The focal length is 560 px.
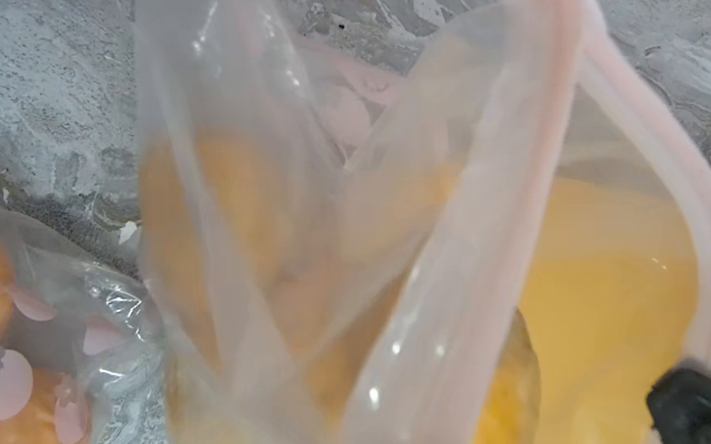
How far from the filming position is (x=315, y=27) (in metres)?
0.36

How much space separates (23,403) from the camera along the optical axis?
23.9 centimetres

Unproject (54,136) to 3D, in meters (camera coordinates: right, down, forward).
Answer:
(-0.162, -0.044, 0.305)

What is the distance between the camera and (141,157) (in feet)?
1.04

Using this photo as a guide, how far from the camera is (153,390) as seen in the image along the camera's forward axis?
32.1cm

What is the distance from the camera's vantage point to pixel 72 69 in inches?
12.16

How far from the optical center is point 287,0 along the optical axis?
35.7cm

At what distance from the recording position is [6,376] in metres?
0.24

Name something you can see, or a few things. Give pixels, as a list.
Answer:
- pink zip strip (499, 209)

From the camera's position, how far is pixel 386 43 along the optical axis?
38.3cm

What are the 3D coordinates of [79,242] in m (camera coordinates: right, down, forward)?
(-0.148, 0.009, 0.307)

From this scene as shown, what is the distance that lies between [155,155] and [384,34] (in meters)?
0.17
